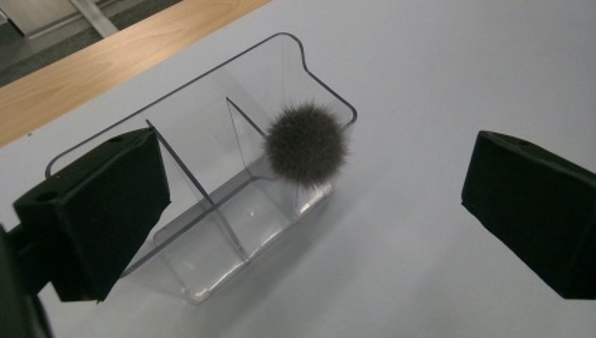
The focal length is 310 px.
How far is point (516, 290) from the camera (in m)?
0.194
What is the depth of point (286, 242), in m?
0.209
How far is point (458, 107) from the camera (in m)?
0.267
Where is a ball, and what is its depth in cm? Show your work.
Pixel: (305, 144)
Endpoints: (271, 125), (342, 165)
Apparent span = √((342 − 271)² + (165 − 125)²) = 81 px
True span ≈ 2.6 cm
Distance = focal length × true span ÷ apparent span = 310 × 2.6 ÷ 81 = 10.0 cm
